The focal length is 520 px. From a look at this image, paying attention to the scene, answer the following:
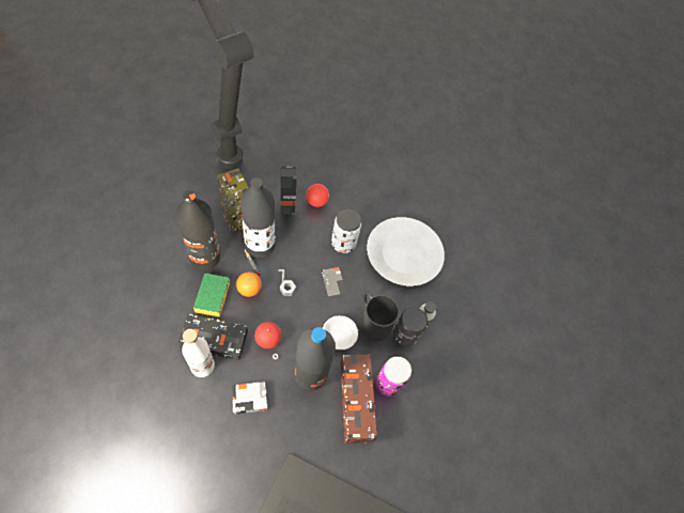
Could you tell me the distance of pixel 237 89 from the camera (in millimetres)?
1351

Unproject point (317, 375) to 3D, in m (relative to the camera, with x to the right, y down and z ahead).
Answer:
(-0.058, 0.286, 1.246)

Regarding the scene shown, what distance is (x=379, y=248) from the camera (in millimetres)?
1592

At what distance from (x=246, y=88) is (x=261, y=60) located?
0.507 feet

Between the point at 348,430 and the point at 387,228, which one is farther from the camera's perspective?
the point at 387,228

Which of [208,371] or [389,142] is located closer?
[208,371]

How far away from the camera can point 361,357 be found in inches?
53.39

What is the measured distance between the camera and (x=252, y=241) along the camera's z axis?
1459 mm

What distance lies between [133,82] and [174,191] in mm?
497

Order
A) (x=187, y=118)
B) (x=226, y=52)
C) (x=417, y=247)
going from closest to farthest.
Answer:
(x=226, y=52) < (x=417, y=247) < (x=187, y=118)

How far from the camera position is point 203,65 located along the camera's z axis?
1.893 meters

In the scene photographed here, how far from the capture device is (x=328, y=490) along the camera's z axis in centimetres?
124.7

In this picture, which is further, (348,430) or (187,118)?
(187,118)

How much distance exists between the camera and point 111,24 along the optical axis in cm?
194.5

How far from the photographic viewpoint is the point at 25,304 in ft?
4.586

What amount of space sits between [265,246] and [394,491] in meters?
0.730

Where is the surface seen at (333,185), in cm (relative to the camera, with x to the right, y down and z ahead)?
(-2.6, -23.2, 169.7)

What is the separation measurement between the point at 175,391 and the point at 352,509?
0.525 meters

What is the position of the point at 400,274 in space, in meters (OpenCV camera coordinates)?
(0.175, 0.053, 1.557)

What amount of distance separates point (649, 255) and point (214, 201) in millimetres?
1414

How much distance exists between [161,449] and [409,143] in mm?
1229

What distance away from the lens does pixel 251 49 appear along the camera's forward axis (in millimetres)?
1217

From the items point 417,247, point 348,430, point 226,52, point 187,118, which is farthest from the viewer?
point 187,118
